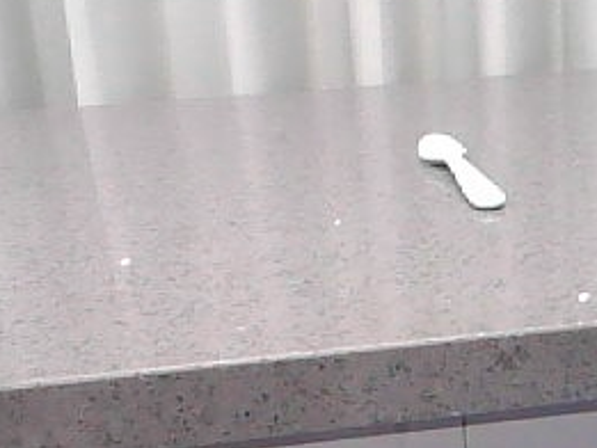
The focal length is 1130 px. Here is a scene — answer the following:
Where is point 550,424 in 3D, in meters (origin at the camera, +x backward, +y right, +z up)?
(-0.523, 0.118, -0.095)

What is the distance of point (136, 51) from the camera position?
1.14m

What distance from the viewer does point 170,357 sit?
513 mm

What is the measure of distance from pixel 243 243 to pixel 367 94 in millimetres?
433

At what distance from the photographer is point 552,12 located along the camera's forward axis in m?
1.14

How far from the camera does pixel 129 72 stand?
1134 millimetres

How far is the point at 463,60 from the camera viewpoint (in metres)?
1.14

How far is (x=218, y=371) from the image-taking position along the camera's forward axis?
50.0 centimetres

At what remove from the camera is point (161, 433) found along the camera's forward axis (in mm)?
509

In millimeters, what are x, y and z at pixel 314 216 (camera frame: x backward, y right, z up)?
(-702, 10, 5)

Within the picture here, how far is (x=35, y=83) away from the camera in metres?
1.16

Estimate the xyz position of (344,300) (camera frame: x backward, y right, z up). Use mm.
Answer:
(-559, 22, -38)

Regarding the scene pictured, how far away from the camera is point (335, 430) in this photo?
0.51 meters

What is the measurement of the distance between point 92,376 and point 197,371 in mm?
44
